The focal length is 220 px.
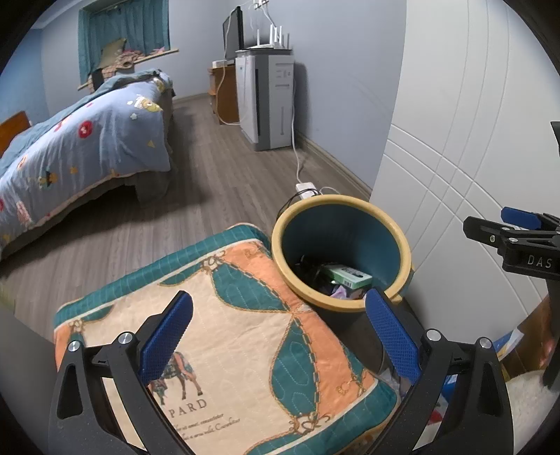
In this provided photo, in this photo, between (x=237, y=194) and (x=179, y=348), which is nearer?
(x=179, y=348)

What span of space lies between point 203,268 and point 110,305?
0.205 m

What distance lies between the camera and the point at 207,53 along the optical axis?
216.8cm

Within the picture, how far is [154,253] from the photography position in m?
0.676

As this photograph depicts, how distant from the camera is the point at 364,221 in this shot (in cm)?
45.5

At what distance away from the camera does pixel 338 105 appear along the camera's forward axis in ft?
2.645

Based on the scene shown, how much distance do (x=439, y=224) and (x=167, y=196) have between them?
1036 millimetres

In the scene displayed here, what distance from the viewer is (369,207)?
435 millimetres

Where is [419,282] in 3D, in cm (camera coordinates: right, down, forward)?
(37.8, 14.0, 48.6)

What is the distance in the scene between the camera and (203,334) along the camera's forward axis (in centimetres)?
28.3

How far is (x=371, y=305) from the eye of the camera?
10.1cm

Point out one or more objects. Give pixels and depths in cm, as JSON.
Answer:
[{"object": "patterned cushion", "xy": [228, 333], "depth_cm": 28.5}]

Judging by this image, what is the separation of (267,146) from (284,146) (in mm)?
112

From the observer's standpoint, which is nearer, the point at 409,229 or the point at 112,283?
the point at 112,283

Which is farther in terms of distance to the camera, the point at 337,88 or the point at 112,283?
the point at 337,88

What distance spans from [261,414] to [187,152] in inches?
54.85

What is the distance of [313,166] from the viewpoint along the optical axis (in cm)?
106.8

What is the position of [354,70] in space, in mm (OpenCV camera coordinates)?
(287, -623, 628)
